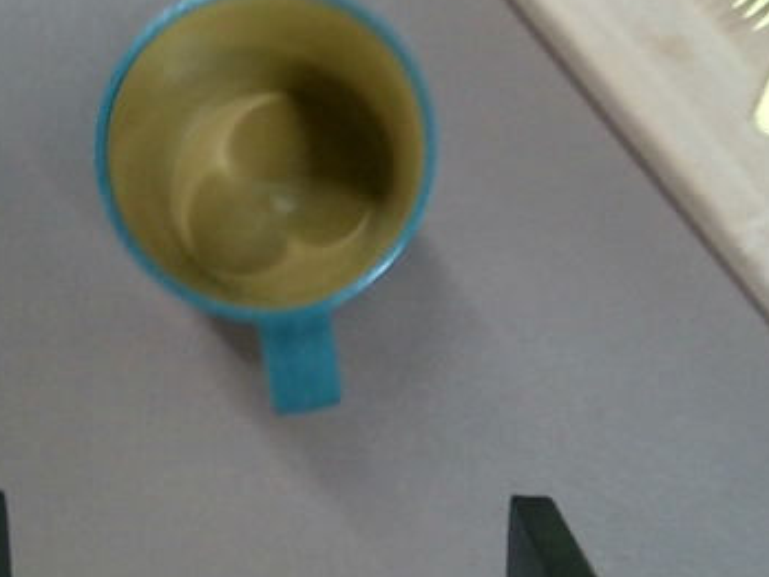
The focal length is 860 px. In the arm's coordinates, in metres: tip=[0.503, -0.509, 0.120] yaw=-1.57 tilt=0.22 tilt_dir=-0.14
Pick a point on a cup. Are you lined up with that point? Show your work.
Cup: at (266, 147)
Where the gripper would land: (272, 452)
Gap right in the picture ~ 0.000 m
Gap up in the picture ~ 0.105 m
Picture right, in the arm's axes = (cos(yaw), sin(yaw)) = (cos(-1.57), sin(-1.57)) = (0.001, -1.000)
Picture up, in the arm's axes = (-sin(yaw), cos(yaw)) = (1.000, 0.001)
Move = gap right * picture right + gap up * picture up = 0.000 * (0.001, -1.000) + 0.105 * (1.000, 0.001) = (0.105, 0.000) m
Target = tip + move = (0.503, -0.509) + (0.105, 0.000) = (0.608, -0.509) m
Length of the move = sqrt(0.105**2 + 0.000**2) = 0.105 m
Lined up (within 0.02 m)? 0.105 >= 0.02, so no
